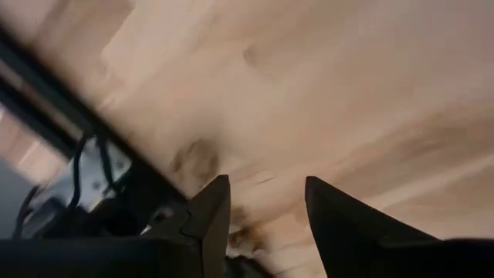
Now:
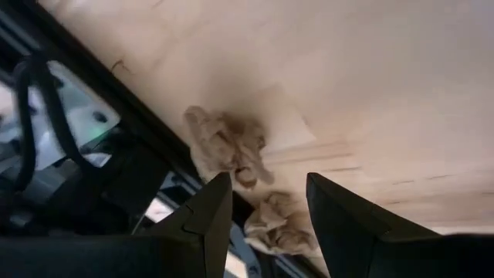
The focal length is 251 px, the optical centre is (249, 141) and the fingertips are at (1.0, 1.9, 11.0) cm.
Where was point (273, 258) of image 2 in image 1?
[241, 262]
